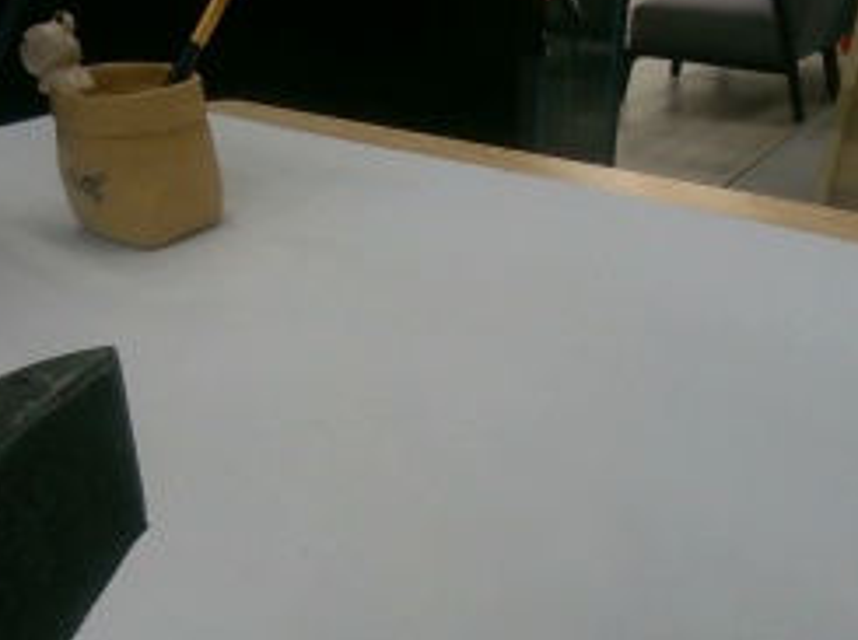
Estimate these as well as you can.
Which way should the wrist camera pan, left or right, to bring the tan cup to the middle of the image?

Left

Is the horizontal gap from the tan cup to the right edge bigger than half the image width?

Yes

